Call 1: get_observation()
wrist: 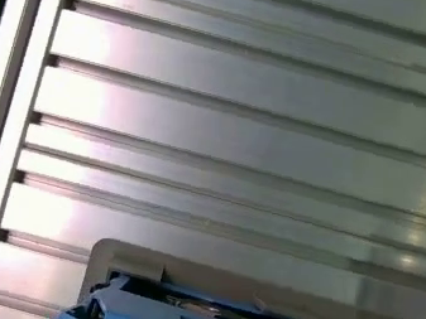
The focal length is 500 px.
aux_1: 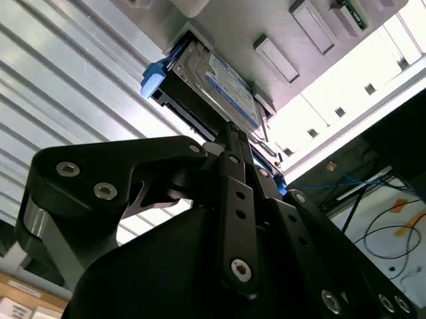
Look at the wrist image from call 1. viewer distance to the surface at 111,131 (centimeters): 33
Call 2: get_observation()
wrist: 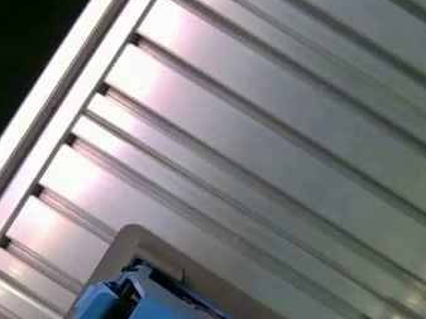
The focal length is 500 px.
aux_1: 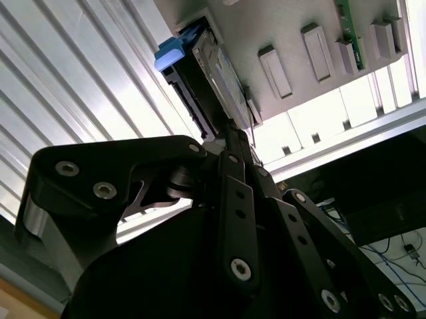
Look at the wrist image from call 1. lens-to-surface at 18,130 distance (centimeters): 32
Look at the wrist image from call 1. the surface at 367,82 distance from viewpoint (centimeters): 35
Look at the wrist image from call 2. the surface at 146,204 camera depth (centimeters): 32
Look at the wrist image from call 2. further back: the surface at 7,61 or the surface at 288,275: surface at 7,61
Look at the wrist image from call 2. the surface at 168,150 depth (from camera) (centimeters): 33
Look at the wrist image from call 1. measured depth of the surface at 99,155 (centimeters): 33
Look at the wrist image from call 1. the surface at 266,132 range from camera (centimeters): 34
